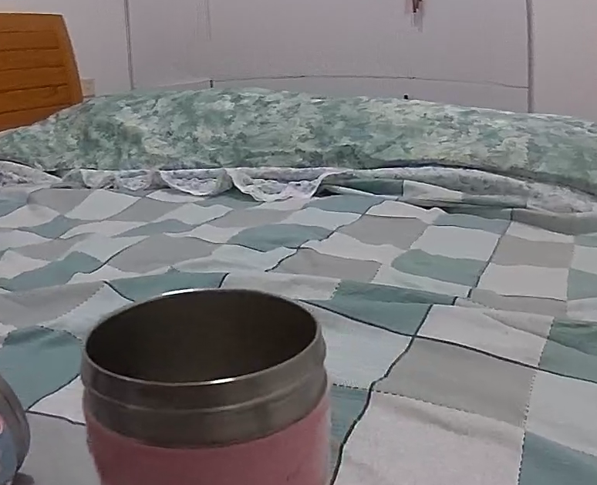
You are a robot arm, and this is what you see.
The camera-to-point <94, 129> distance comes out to 51 inches.
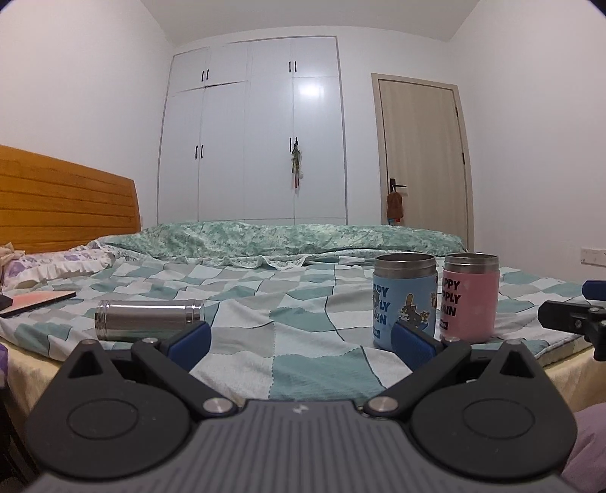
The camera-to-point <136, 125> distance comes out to 75 inches.
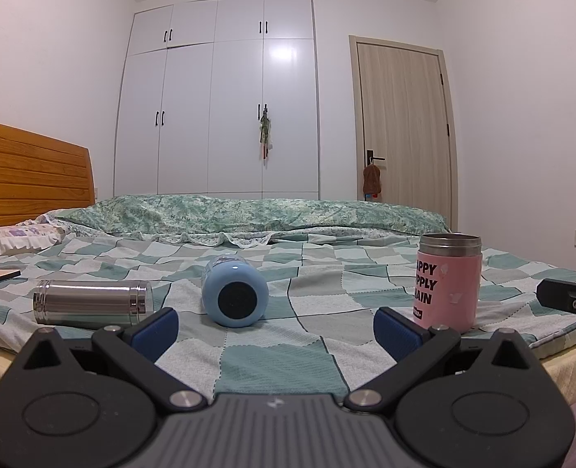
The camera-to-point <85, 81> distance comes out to 67 inches.
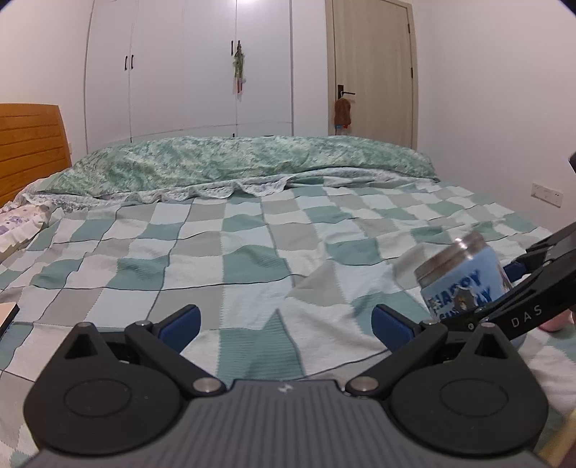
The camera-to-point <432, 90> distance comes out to 74 inches.
